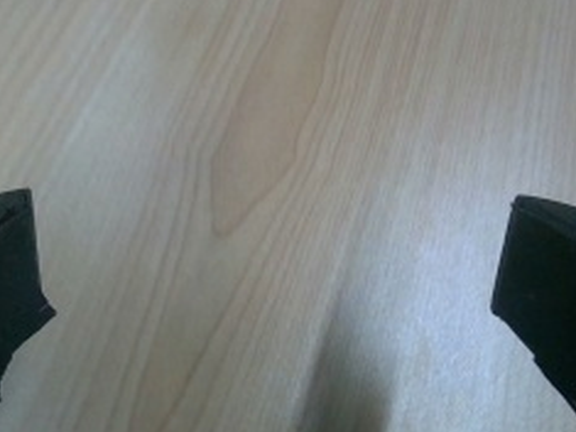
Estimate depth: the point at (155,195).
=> Seen from the camera, the point at (155,195) lies at a depth of 14.9 cm.
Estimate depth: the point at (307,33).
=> Seen from the camera, the point at (307,33) lies at a depth of 17.9 cm.
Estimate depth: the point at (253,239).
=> Seen from the camera, the point at (253,239) lies at a depth of 14.7 cm.
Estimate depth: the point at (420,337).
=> Seen from the camera, the point at (420,337) lies at a depth of 14.2 cm.
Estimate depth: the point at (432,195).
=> Seen from the camera, the point at (432,195) lies at a depth of 15.9 cm.
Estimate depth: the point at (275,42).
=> Seen from the camera, the point at (275,42) lies at a depth of 17.6 cm.
